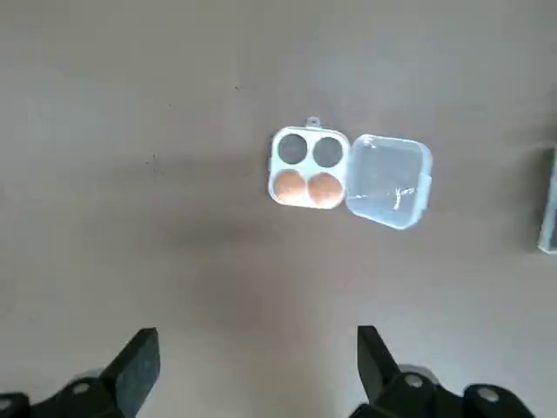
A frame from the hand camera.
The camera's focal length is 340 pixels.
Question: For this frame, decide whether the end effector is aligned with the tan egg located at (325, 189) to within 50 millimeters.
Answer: No.

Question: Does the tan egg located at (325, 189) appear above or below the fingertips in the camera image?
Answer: In the camera image, the tan egg located at (325, 189) is above the fingertips.

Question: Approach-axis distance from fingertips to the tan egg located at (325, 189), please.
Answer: 293 millimeters in the pointing direction.

